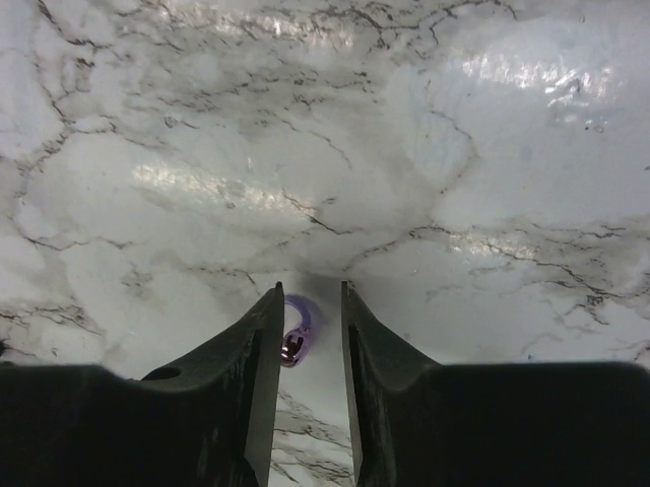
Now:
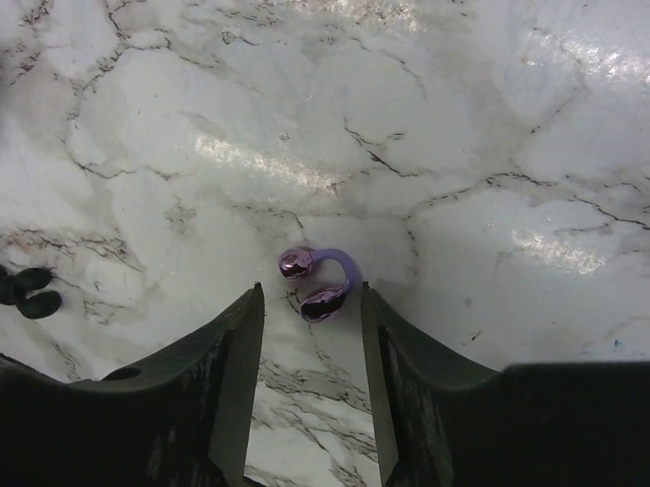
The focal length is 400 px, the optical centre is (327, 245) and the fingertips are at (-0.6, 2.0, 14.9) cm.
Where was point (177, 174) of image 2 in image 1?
[130, 242]
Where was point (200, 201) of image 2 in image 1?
[155, 266]
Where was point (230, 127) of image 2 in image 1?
[178, 199]
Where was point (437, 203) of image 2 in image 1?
[370, 254]
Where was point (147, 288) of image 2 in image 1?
[108, 350]
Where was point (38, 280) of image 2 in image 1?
out of view
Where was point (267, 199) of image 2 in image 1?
[219, 260]
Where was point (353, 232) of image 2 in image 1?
[301, 284]
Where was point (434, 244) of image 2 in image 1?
[372, 288]
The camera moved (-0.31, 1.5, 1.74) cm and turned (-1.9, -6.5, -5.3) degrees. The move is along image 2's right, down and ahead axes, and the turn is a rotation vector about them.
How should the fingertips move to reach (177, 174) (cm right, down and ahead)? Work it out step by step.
In image 1: (130, 242)
Lens distortion: small
Corrected for the turn = (130, 242) rotated by (1.9, 6.5, 5.3) degrees = (185, 214)
Disparity in y = 214 - 174 = 40 px
Pixels from centre = 214 - 245 = -31 px
Depth = (focal length * move down - pixels from centre * move ahead) / disparity = (400 * 1.5 - (-31) * 1.74) / 40 = (600 - (-53.94)) / 40 = 653.94 / 40 = 16.3 cm
Right of the camera = (x - centre x) * depth / focal length = (177 - 327) * 16.3 / 400 = -6.1 cm
Down from the camera = (y - centre y) * depth / focal length = (174 - 245) * 16.3 / 400 = -2.9 cm
From the fingertips = (right, down, depth) - fingertips = (-6.1, -2.9, 16.3) - (-0.6, 2.0, 14.9) = (-5.5, -4.9, 1.4) cm
Would the fingertips close on that exact spot? no
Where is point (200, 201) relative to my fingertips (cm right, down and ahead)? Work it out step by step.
In image 1: (155, 266)
Lens distortion: small
Corrected for the turn = (155, 266) rotated by (1.9, 6.5, 5.3) degrees = (206, 239)
Disparity in y = 239 - 201 = 38 px
Pixels from centre = 239 - 245 = -6 px
Depth = (focal length * move down - pixels from centre * move ahead) / disparity = (400 * 1.5 - (-6) * 1.74) / 38 = (600 - (-10.44)) / 38 = 610.44 / 38 = 16.1 cm
Right of the camera = (x - centre x) * depth / focal length = (200 - 327) * 16.1 / 400 = -5.1 cm
Down from the camera = (y - centre y) * depth / focal length = (201 - 245) * 16.1 / 400 = -1.8 cm
From the fingertips = (right, down, depth) - fingertips = (-5.1, -1.8, 16.1) - (-0.6, 2.0, 14.9) = (-4.5, -3.8, 1.2) cm
Would the fingertips close on that exact spot? no
